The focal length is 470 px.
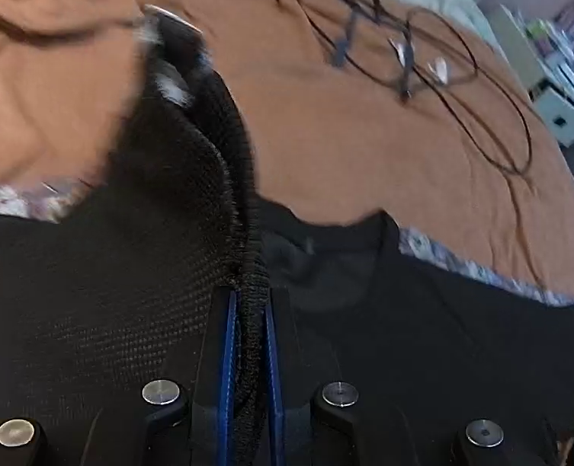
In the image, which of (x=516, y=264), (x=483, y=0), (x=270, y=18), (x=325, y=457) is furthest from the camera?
(x=483, y=0)

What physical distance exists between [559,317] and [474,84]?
13.94 inches

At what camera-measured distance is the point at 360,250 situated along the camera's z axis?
0.394 meters

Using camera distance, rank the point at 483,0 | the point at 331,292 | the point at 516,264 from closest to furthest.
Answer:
the point at 331,292, the point at 516,264, the point at 483,0

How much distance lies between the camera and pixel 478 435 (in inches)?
2.76

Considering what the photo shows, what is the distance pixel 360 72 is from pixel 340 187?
15.5 centimetres

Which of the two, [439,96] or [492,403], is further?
[439,96]

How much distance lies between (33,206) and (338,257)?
23.2 centimetres

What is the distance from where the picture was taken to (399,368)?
0.353 meters

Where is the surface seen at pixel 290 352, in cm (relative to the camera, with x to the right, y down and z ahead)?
(0.1, 2.4, 9.3)

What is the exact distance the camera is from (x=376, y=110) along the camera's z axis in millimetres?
464

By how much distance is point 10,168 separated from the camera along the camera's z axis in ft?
0.828

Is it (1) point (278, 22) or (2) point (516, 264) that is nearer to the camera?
(1) point (278, 22)

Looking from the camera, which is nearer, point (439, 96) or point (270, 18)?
point (270, 18)

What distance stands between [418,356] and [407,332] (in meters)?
0.023

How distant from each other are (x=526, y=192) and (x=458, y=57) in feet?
0.786

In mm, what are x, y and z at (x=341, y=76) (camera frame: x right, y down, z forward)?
(57, -155, 449)

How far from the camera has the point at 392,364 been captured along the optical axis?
1.151 feet

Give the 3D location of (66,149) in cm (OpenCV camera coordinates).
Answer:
(-14.3, -5.2, 27.8)

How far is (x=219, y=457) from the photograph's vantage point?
2.77 inches

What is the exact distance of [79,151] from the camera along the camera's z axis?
0.282 meters

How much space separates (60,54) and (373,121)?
29.7cm

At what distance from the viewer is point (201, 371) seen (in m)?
0.085
